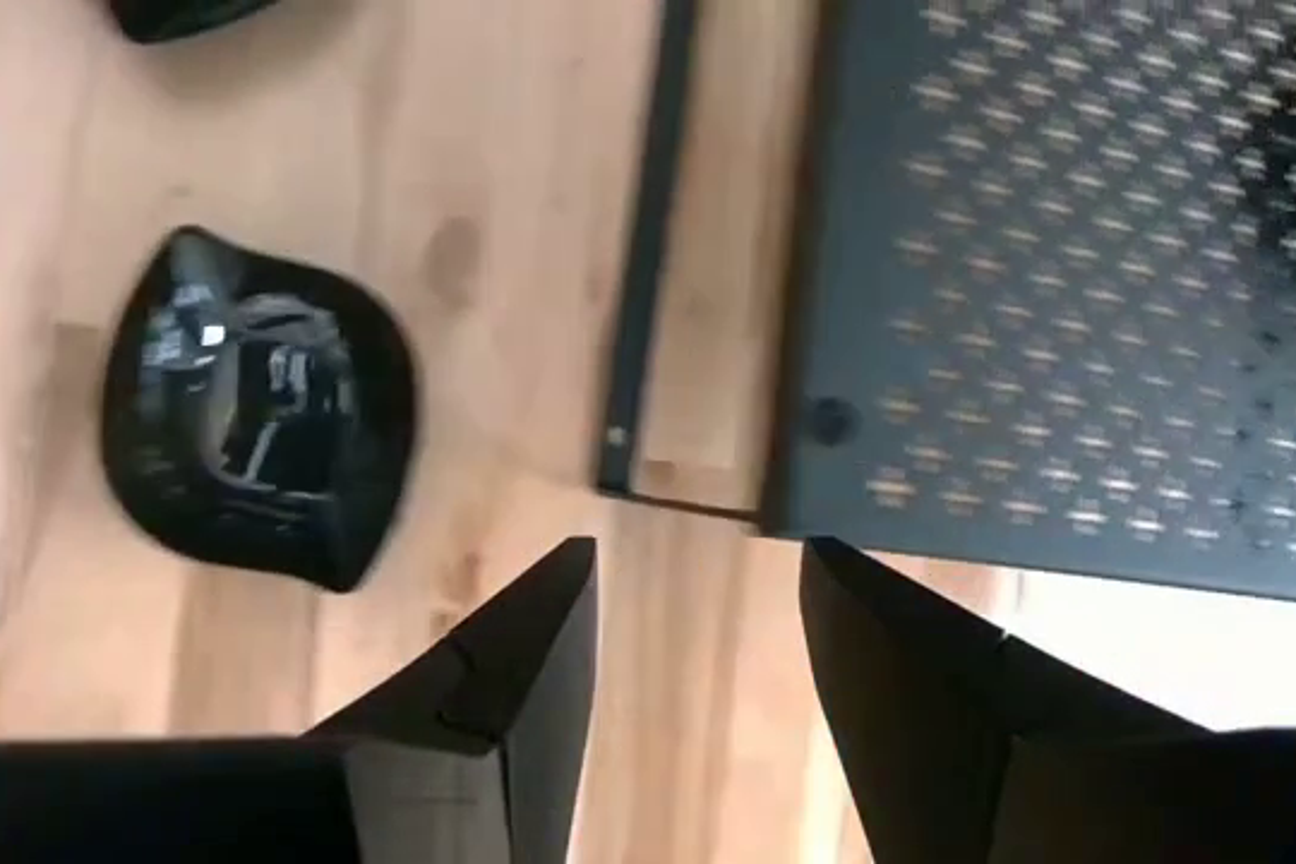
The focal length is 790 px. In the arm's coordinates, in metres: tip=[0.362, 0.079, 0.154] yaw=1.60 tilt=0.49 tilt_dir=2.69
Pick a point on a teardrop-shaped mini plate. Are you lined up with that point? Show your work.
Teardrop-shaped mini plate: pixel (262, 416)
Spot straight below the gripper: (547, 522)
Offset right in the picture ≈ -0.083 m
Offset up in the picture ≈ 0.030 m
Picture right, in the arm's axes = (cos(yaw), sin(yaw)) = (cos(1.60), sin(1.60)) = (-0.029, 1.000)
Picture up, in the arm's axes = (-sin(yaw), cos(yaw)) = (-1.000, -0.029)
Move = offset right × picture right + offset up × picture up = -0.083 × (-0.029, 1.000) + 0.030 × (-1.000, -0.029) = (-0.028, -0.084) m
Target = tip + move = (0.362, 0.079) + (-0.028, -0.084) = (0.334, -0.005) m
Distance to move = √((-0.028)² + (-0.084)²) = 0.089 m
Lined up (within 0.02 m)? 0.089 ≥ 0.02, so no
